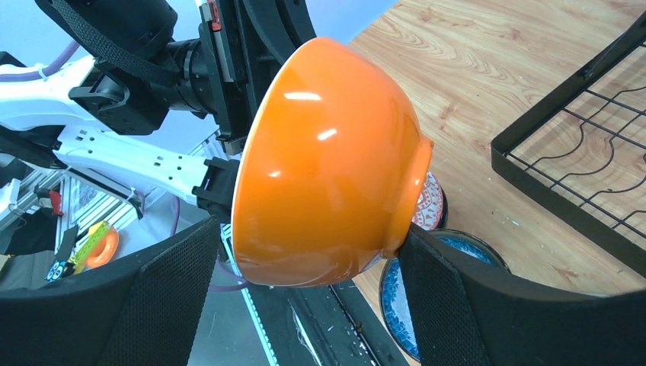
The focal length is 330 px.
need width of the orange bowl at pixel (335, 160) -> 2.4 inches
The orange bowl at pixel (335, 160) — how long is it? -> 3.6 inches
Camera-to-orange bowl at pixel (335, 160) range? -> 4.1 inches
